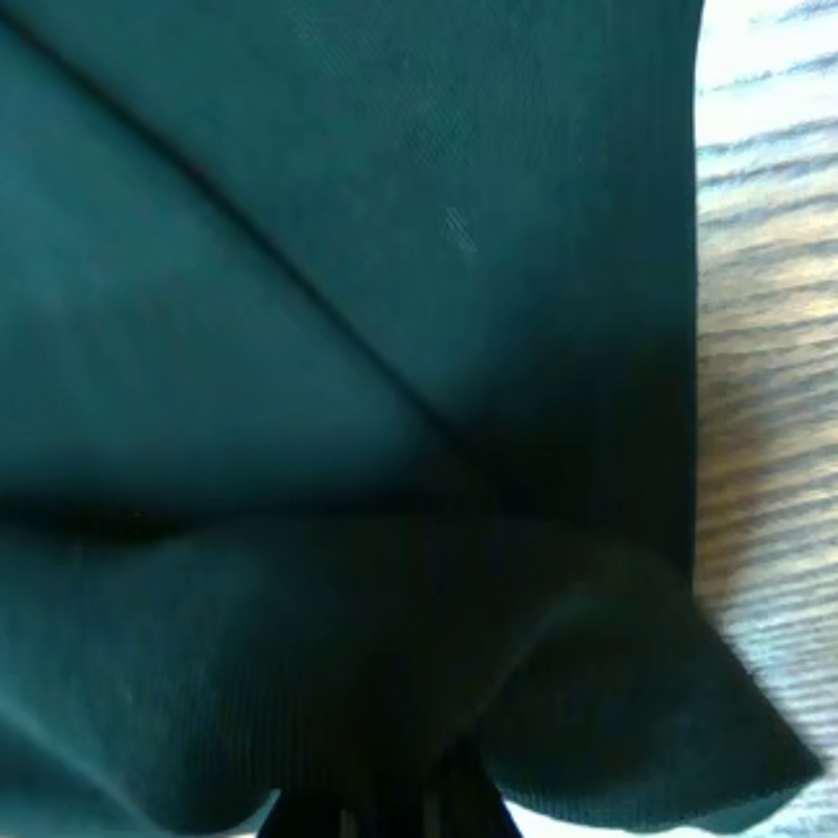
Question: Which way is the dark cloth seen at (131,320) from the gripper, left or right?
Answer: Left.

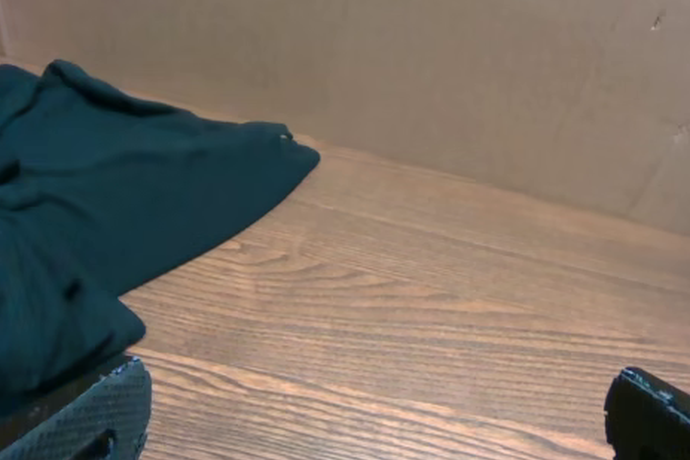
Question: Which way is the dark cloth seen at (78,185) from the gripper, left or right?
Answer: Left.

